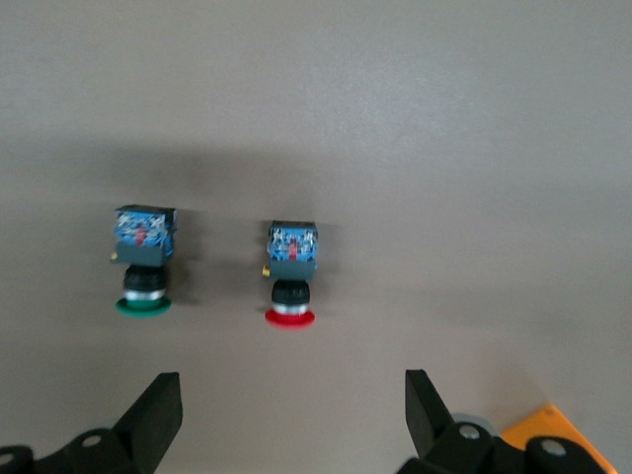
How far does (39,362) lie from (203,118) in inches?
9.78

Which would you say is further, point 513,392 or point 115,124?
point 513,392

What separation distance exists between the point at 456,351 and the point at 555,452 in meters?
0.25

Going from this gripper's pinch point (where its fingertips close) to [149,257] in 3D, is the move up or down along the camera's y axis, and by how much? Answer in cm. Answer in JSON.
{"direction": "up", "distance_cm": 4.6}

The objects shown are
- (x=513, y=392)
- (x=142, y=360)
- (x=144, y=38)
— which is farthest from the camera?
(x=513, y=392)

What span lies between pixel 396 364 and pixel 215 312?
0.16 meters

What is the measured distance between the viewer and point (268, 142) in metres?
0.28

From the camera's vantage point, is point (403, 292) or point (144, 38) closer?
point (144, 38)

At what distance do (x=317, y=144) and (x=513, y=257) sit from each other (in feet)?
0.60

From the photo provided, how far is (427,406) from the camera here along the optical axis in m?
0.12

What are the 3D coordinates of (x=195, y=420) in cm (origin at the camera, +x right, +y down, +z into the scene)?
(-11.0, 16.3, 34.0)

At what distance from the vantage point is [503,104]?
0.28 metres

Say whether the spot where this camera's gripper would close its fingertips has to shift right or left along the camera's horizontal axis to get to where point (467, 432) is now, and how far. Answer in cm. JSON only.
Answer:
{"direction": "right", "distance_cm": 5.1}

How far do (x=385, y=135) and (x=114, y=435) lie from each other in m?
0.25

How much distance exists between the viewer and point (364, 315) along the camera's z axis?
0.32 meters

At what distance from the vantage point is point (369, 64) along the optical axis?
0.27 m

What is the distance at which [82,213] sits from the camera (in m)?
0.29

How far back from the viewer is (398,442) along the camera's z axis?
35.6cm

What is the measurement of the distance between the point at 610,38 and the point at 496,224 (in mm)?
152

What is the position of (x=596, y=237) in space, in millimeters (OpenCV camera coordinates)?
(229, -1, 311)

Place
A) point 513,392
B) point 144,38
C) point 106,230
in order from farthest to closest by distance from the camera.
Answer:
1. point 513,392
2. point 106,230
3. point 144,38

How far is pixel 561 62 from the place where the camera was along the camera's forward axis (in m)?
0.28

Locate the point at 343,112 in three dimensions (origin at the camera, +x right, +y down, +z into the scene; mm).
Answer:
(18, -92, 278)

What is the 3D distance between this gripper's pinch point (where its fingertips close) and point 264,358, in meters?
0.17

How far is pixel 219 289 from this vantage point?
310mm

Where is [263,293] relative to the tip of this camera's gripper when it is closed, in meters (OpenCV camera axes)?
(-0.034, -0.015, 0.149)

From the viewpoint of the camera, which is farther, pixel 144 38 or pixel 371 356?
pixel 371 356
